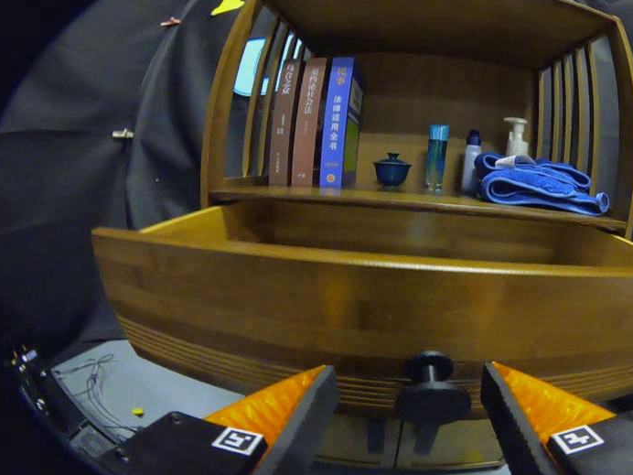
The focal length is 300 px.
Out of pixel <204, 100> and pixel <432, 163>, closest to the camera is pixel <432, 163>.
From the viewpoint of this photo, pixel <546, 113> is 45.0 centimeters away.
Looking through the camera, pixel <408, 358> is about 15.8 centimeters away.
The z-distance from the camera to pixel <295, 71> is 45.2 centimeters.
